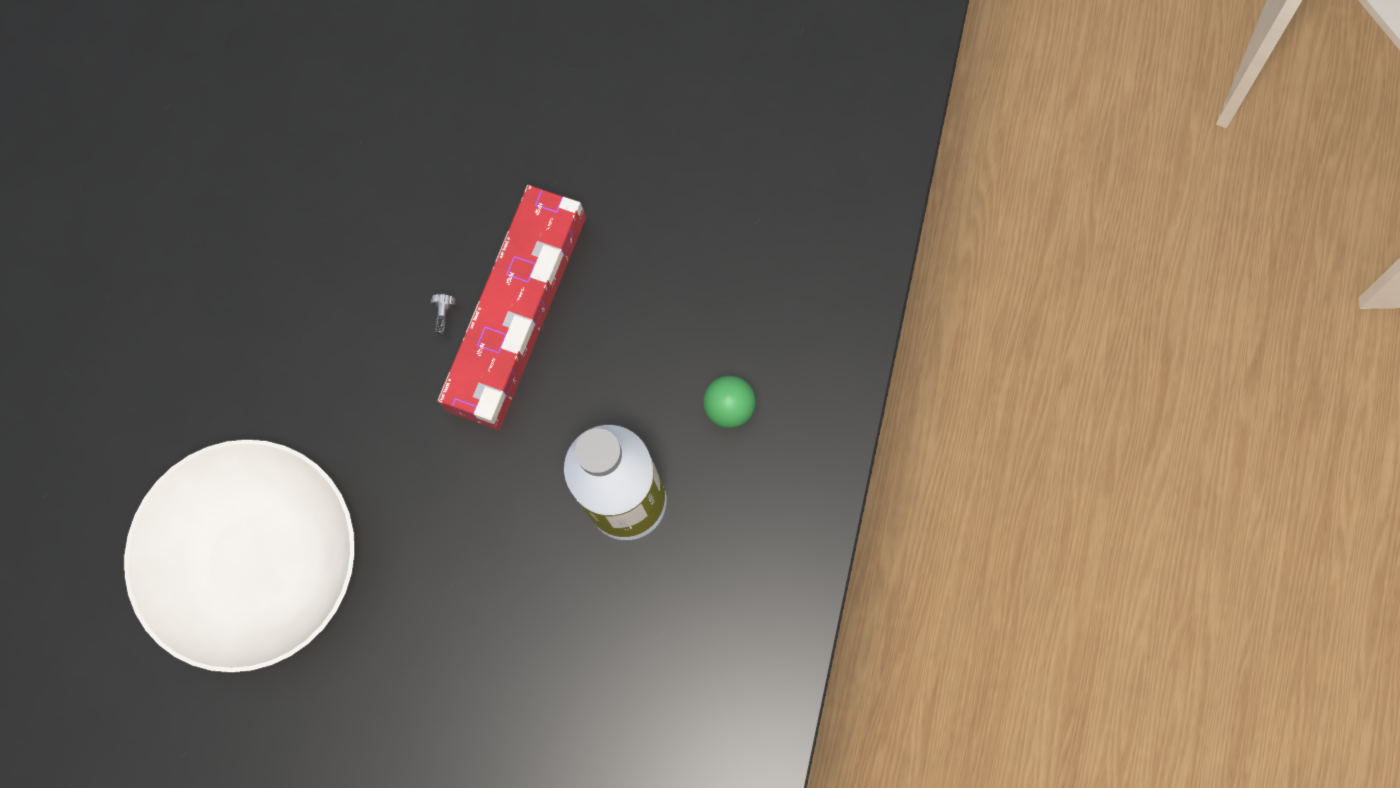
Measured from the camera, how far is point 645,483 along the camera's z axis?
120.0 centimetres

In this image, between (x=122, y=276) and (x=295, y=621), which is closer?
(x=295, y=621)

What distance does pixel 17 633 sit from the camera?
4.390 ft

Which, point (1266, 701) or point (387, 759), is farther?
point (1266, 701)

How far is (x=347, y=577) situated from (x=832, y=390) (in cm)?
39.2

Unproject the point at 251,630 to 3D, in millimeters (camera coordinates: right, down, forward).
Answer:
(-340, 179, 1318)

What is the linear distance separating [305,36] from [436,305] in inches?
10.48

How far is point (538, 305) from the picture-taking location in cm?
133.8

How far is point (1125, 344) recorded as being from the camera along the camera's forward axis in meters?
2.104

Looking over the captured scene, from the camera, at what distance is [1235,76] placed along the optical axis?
2171 mm

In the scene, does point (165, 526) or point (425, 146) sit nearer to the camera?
point (165, 526)

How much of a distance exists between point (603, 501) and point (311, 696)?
11.80 inches

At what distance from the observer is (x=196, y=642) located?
130.0 cm

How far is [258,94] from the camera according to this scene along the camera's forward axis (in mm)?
1434

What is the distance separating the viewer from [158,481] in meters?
1.311

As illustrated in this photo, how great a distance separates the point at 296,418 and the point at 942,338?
97.6 cm

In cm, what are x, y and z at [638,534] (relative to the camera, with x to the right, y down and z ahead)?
(-4.6, 10.6, 131.1)
